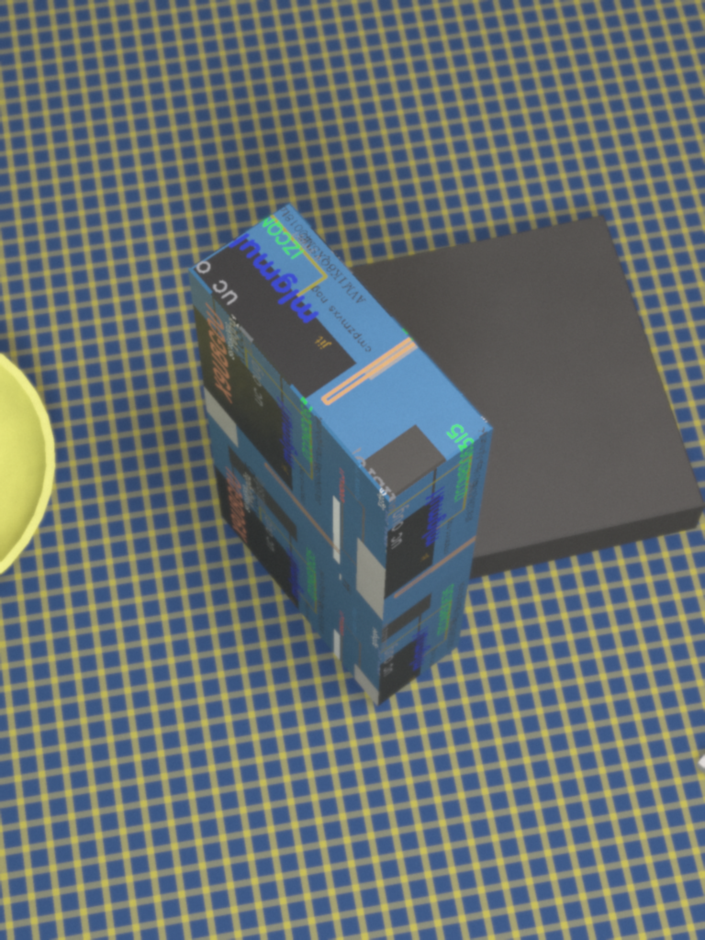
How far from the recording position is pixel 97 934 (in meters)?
0.650

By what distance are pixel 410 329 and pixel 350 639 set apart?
12.7 centimetres

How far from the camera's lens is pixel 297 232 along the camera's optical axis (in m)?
0.561

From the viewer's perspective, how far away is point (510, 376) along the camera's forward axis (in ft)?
2.342

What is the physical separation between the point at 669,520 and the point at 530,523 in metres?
0.051

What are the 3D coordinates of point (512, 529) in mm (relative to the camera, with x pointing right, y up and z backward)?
(56, -21, -689)

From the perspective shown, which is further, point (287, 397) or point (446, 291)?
point (446, 291)

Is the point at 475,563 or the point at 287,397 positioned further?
the point at 475,563

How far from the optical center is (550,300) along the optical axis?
0.727m

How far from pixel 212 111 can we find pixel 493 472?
200 mm

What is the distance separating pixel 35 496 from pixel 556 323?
0.651ft

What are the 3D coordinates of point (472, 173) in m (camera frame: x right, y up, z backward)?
(0.047, 0.116, -0.777)

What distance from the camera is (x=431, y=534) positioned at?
57.3 centimetres

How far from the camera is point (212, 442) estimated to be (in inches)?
25.84

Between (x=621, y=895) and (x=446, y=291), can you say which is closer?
(x=621, y=895)

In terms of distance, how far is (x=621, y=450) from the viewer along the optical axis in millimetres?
702

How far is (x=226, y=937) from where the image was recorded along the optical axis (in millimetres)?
650

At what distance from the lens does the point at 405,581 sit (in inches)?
23.28

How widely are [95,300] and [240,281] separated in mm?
208

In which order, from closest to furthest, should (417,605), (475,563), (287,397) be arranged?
(287,397)
(417,605)
(475,563)

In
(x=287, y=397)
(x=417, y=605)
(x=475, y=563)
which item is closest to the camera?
(x=287, y=397)

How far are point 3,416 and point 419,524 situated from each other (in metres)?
0.212

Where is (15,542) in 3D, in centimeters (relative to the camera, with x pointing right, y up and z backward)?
(-11.7, -2.5, -68.4)
